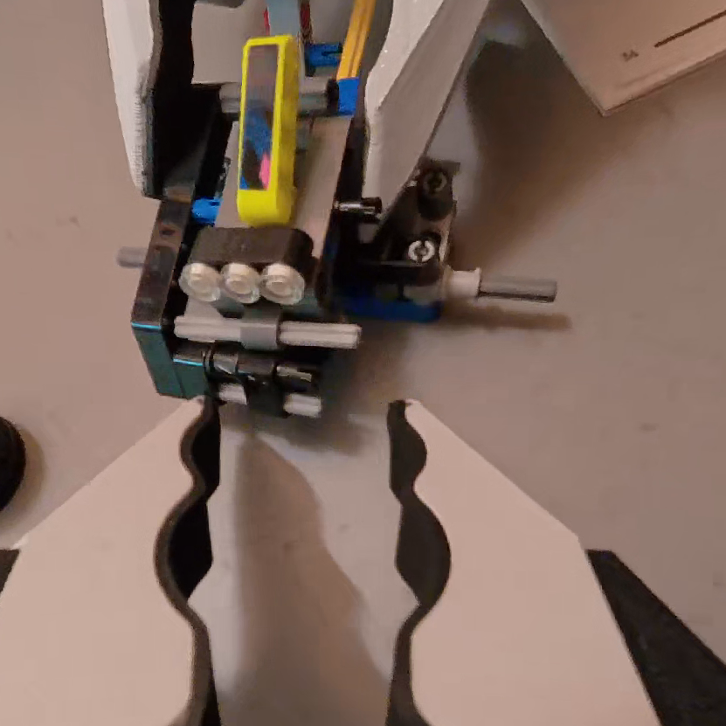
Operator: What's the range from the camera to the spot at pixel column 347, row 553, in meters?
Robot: 0.147 m
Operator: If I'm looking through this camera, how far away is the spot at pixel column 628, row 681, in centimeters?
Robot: 7.4 cm
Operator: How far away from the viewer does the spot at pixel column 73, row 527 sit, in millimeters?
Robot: 93 mm
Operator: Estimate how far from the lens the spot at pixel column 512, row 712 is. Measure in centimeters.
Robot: 6.9 cm
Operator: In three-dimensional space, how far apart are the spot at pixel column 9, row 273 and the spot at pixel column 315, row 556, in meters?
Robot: 0.119 m
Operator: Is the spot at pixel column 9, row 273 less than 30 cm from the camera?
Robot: Yep
